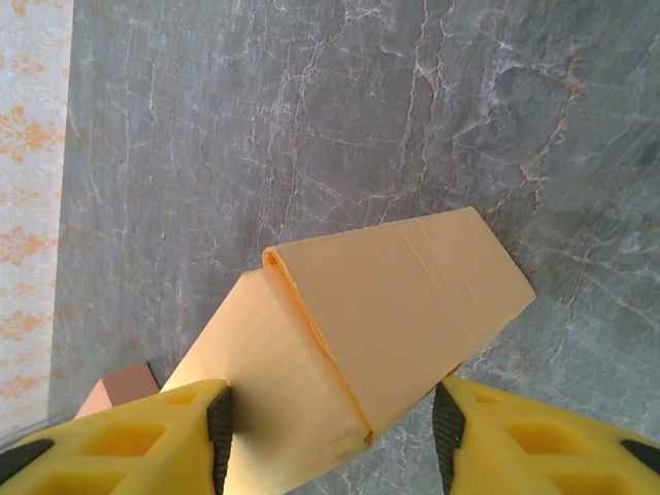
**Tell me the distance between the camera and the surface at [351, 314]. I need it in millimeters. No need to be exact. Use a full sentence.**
From the look of it, the surface at [351, 314] is 83 millimetres from the camera.

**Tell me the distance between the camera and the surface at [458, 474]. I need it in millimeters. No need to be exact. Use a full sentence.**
From the look of it, the surface at [458, 474] is 78 millimetres from the camera.

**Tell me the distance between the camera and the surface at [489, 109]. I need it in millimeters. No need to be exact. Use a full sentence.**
From the look of it, the surface at [489, 109] is 144 millimetres from the camera.

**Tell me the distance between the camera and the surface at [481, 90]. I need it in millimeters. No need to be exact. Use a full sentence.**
From the look of it, the surface at [481, 90] is 144 millimetres from the camera.

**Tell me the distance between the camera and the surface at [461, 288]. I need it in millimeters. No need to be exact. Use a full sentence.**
From the look of it, the surface at [461, 288] is 112 millimetres from the camera.

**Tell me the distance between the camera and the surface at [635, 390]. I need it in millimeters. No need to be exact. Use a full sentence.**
From the look of it, the surface at [635, 390] is 129 millimetres from the camera.

